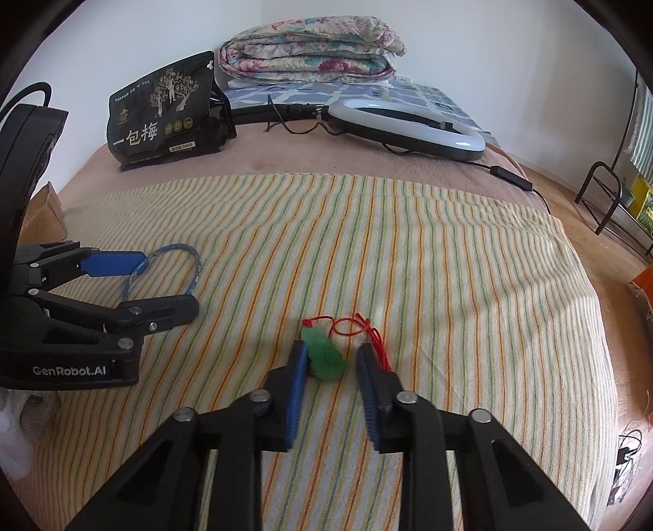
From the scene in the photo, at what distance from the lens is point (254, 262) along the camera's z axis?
0.510 ft

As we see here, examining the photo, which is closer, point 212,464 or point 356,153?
point 212,464

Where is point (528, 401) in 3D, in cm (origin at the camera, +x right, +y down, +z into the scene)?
(11.6, 6.8, 9.8)

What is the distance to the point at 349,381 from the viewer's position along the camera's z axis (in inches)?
4.44

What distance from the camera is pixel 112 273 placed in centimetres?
13.7

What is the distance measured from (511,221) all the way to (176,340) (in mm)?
289

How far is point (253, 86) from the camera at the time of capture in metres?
0.76

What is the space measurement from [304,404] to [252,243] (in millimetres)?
110

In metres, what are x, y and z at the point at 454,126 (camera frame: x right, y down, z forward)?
(0.220, -0.273, 0.333)

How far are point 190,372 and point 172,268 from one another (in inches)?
3.22

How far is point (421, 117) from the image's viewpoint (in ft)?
1.23

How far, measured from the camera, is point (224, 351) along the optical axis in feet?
0.40

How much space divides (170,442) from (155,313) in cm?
7.7

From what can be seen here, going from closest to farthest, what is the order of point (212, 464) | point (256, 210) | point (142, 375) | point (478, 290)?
point (212, 464)
point (142, 375)
point (478, 290)
point (256, 210)

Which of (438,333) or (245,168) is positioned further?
(245,168)

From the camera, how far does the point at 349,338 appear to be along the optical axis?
0.13m

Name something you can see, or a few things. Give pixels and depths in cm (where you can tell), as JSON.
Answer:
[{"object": "green pendant", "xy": [324, 358], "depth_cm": 11.8}, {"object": "bangle", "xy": [163, 274]}, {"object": "folded quilt", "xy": [310, 51]}]

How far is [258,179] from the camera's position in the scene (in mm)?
219
